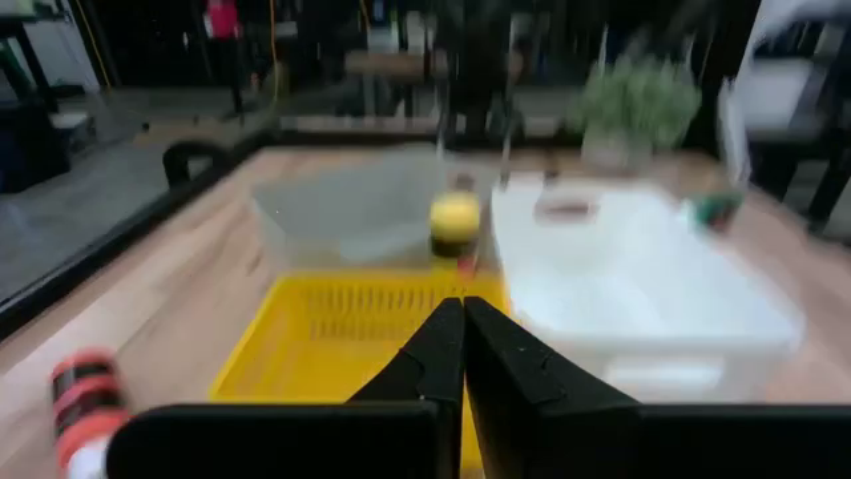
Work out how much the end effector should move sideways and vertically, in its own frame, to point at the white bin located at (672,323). right 17.3 cm / down 11.1 cm
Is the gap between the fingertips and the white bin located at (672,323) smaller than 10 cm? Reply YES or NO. NO
